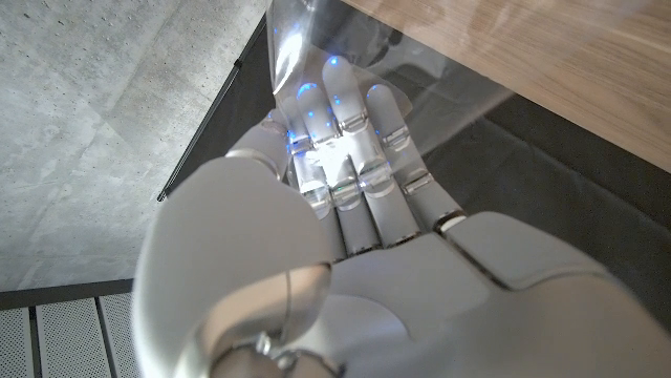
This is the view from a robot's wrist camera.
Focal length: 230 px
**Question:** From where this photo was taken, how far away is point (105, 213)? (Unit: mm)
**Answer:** 961 mm.

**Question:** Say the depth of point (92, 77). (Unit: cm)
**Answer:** 70.2 cm.

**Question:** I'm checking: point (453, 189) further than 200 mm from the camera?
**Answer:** Yep.

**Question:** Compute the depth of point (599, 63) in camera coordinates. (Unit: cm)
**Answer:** 30.2 cm.

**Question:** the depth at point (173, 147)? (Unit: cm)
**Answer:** 98.4 cm.

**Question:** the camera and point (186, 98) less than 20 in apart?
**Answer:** Nope.

